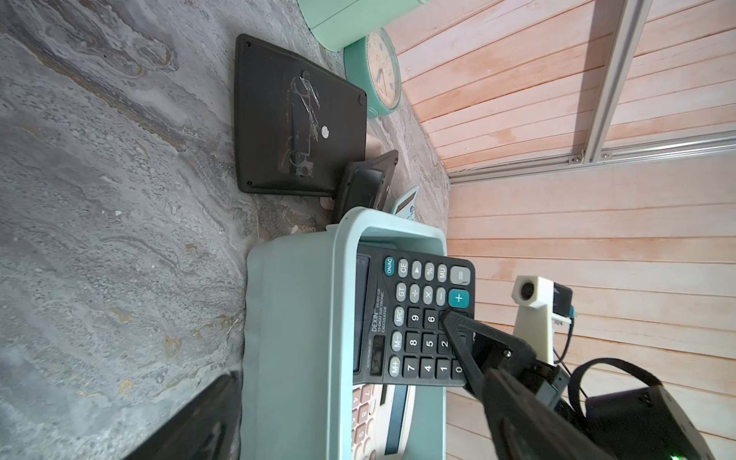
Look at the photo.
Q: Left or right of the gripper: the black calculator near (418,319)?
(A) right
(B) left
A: (A) right
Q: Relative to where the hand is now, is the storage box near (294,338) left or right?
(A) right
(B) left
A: (B) left
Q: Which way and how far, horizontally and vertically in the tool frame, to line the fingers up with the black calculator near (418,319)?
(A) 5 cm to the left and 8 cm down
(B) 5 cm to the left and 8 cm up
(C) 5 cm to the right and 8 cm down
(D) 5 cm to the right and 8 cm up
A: (C) 5 cm to the right and 8 cm down
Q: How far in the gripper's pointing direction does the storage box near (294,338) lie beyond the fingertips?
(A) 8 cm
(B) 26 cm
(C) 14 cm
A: (A) 8 cm
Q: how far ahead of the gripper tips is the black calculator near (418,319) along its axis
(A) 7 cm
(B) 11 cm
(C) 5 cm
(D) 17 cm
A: (B) 11 cm
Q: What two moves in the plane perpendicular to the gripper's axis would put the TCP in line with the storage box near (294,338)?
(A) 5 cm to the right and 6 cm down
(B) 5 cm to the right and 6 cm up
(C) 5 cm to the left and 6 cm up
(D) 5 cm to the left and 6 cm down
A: (D) 5 cm to the left and 6 cm down
